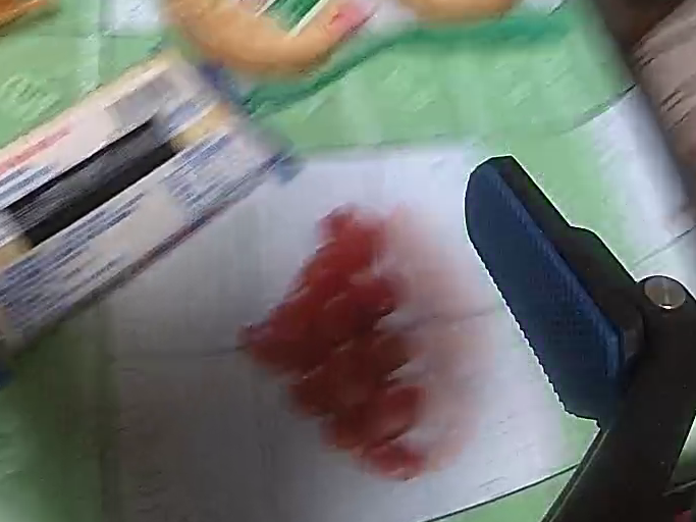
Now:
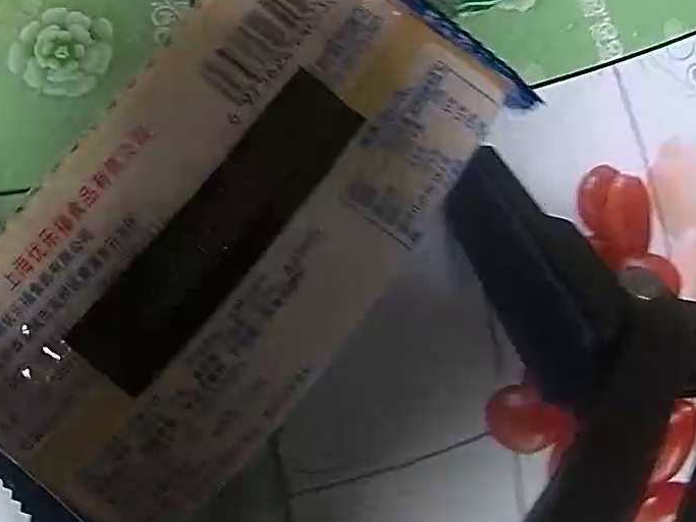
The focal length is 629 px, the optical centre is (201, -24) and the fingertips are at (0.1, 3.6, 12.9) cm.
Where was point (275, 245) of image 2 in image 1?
[118, 196]
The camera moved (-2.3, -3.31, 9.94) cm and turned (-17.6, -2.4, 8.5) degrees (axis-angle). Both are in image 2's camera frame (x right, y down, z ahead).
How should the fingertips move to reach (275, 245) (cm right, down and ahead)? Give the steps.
Match in image 1: (118, 196)
Lens distortion: large, but it mostly cancels out here
With the camera's turn undone = (118, 196) rotated by (17.6, 2.4, -8.5) degrees = (166, 2)
Shift in y = 2 - 245 = -243 px
Pixels from centre = 2 - (-24) = 26 px
Depth = (focal length * move down - pixels from centre * move ahead) / shift = (629 * (-3.31) - 26 * 9.94) / (-243) = (-2081.99 - 258.44) / (-243) = -2340.43 / (-243) = 9.6 cm
Right of the camera ≈ 1.2 cm
Down from the camera ≈ 4.4 cm
Offset = (right, down, depth) - fingertips = (1.2, 4.4, 9.6) - (0.1, 3.6, 12.9) = (1.1, 0.8, -3.3) cm
Between the fingers? maybe
